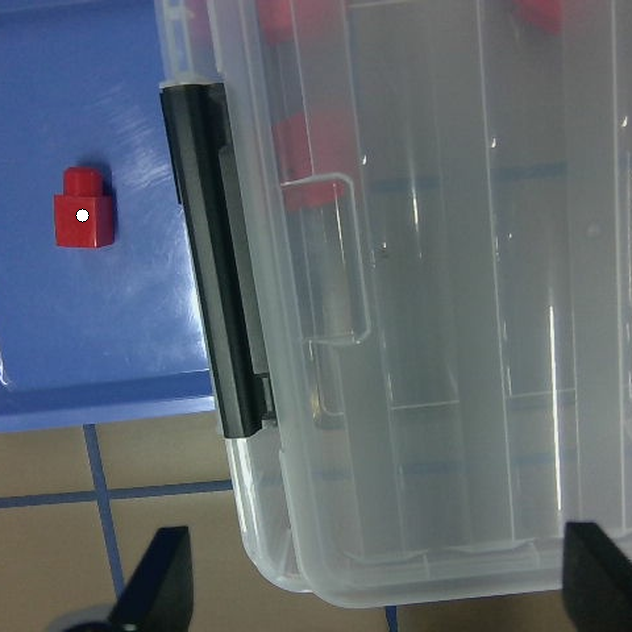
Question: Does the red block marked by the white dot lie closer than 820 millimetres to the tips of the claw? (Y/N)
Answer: Y

